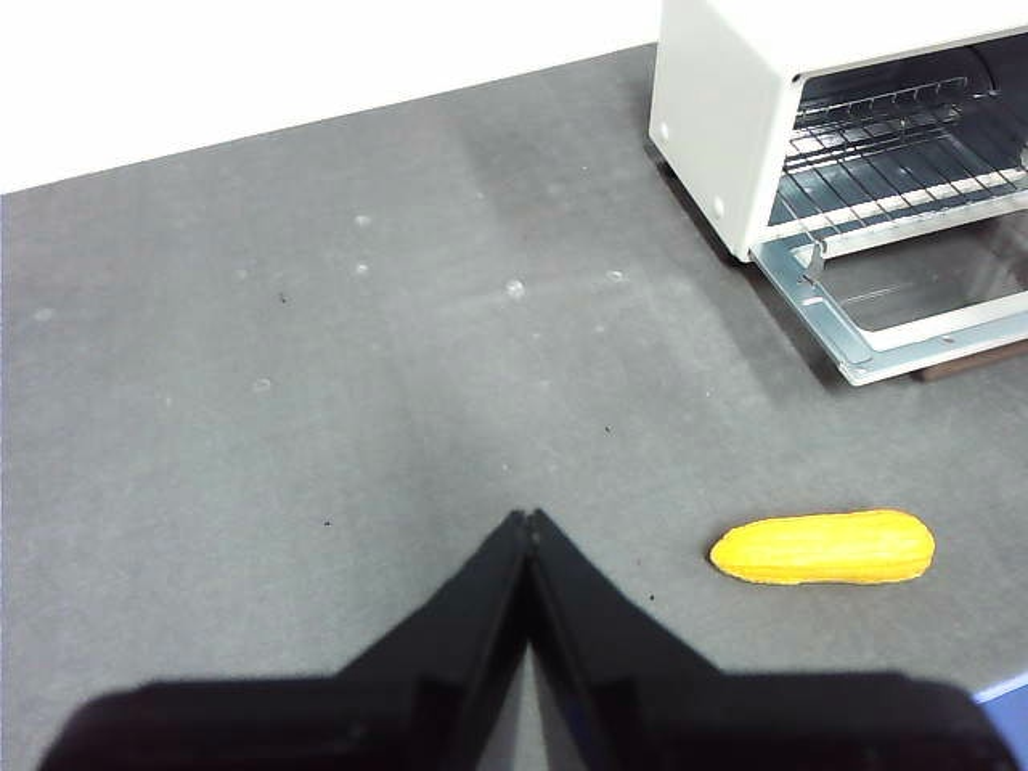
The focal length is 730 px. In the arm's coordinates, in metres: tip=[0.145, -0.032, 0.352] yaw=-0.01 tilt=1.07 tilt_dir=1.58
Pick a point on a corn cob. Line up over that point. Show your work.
Corn cob: pixel (823, 548)
Going straight down, the gripper lands: below the picture
Offset right in the picture ≈ 0.168 m
Offset up in the picture ≈ 0.160 m
Picture right, in the arm's axes = (cos(yaw), sin(yaw)) = (cos(-0.01), sin(-0.01)) = (1.000, -0.010)
Picture up, in the arm's axes = (-sin(yaw), cos(yaw)) = (0.010, 1.000)
Move = offset right × picture right + offset up × picture up = 0.168 × (1.000, -0.010) + 0.160 × (0.010, 1.000) = (0.170, 0.158) m
Target = tip + move = (0.145, -0.032) + (0.170, 0.158) = (0.315, 0.126) m
Length of the move = √(0.170² + 0.158²) = 0.232 m
Lined up already (within 0.02 m)? 0.232 ≥ 0.02, so no
